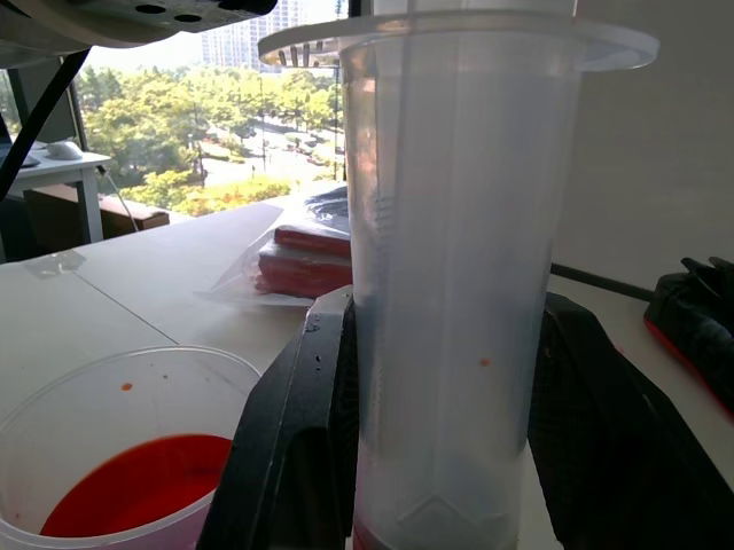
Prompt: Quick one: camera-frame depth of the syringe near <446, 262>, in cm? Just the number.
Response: 6.7

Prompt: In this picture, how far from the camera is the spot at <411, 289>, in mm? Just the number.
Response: 70

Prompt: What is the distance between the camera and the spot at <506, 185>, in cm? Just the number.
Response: 6.4

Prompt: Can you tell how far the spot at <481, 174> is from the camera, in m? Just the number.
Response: 0.064

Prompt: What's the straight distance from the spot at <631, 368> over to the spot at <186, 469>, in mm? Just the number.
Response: 215

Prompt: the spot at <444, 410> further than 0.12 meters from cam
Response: No.

